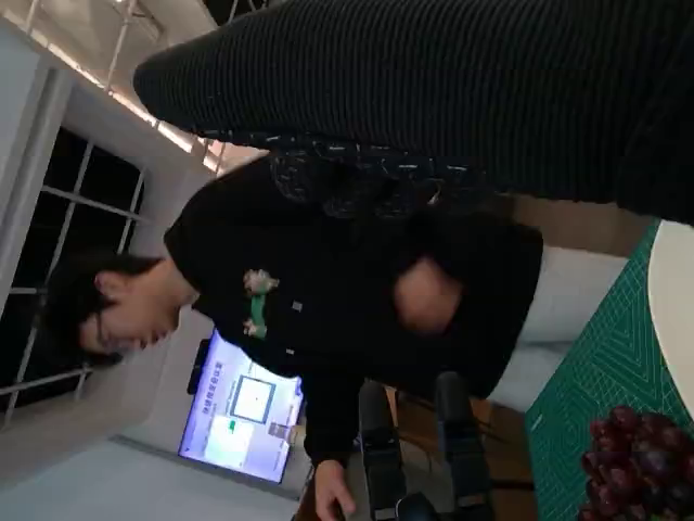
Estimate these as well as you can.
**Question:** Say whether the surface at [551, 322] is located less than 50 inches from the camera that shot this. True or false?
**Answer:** True.

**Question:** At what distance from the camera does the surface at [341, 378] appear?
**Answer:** Roughly 29.2 inches.

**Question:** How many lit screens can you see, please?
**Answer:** One lit screen.

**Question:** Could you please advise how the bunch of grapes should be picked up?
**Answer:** Please grip it gently and lift slowly so that the fruit isn't crushed or knocked loose.

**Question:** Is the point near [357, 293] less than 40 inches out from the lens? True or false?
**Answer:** True.

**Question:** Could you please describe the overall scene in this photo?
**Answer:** The view is tilted sideways and shows a person with glasses and a black top standing in a room with a lit screen on the wall behind. Dark fruit rests near a green patterned surface at the lower right, and black gripper fingers reach in from the bottom edge. A large dark ribbed shape covers much of the top.

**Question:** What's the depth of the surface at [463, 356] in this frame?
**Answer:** Roughly 25.1 inches.

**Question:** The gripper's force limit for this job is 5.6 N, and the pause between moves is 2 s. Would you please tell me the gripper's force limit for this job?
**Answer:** 5.6 N.

